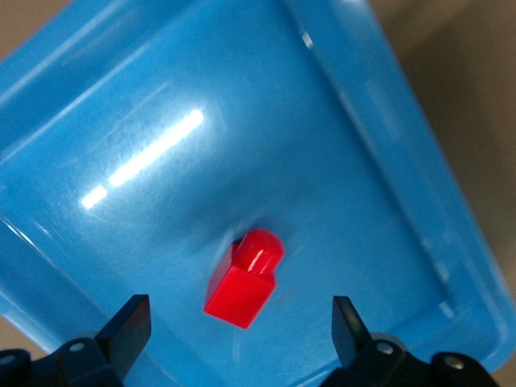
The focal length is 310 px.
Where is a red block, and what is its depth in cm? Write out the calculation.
Location: (242, 278)
Edge pixels: (224, 321), (269, 231)
Span in pixels = sqrt((269 - 224)^2 + (321 - 231)^2) = 101 px
Physical span: about 6.0 cm
Depth = focal length * physical span / span in pixels = 310 * 6.0 / 101 = 18.4 cm
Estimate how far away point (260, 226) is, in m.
0.21
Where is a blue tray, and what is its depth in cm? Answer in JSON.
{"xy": [161, 121], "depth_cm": 18.1}
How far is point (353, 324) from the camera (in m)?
0.12
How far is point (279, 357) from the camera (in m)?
0.24
